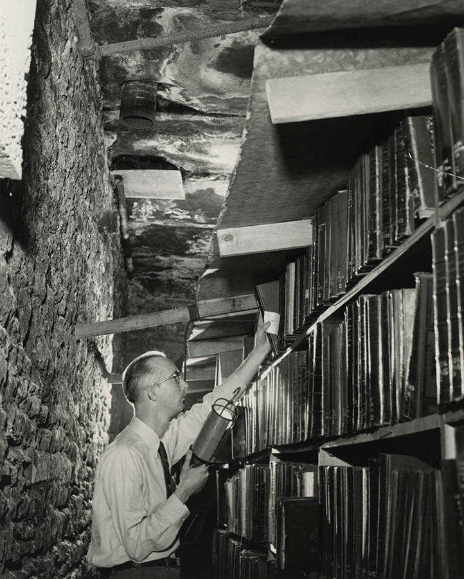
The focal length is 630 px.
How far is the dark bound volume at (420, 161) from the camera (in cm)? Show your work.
Edge pixels: (416, 116), (422, 219)
Physical size ~ 25.6 cm
Apparent size = sqrt((422 - 416)**2 + (219 - 116)**2) = 103 px
Depth = focal length * physical size / apparent size = 630 * 25.6 / 103 = 156.6 cm
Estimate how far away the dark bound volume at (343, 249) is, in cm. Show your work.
Edge pixels: (343, 191), (342, 294)
Physical size ~ 35.2 cm
Apparent size = sqrt((343 - 342)**2 + (294 - 191)**2) = 103 px
Depth = focal length * physical size / apparent size = 630 * 35.2 / 103 = 215.3 cm
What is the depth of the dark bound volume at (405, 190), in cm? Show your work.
Edge pixels: (401, 126), (402, 240)
Physical size ~ 29.1 cm
Apparent size = sqrt((402 - 401)**2 + (240 - 126)**2) = 114 px
Depth = focal length * physical size / apparent size = 630 * 29.1 / 114 = 160.8 cm
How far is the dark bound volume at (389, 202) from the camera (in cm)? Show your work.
Edge pixels: (388, 137), (387, 253)
Physical size ~ 31.2 cm
Apparent size = sqrt((388 - 387)**2 + (253 - 137)**2) = 116 px
Depth = focal length * physical size / apparent size = 630 * 31.2 / 116 = 169.4 cm
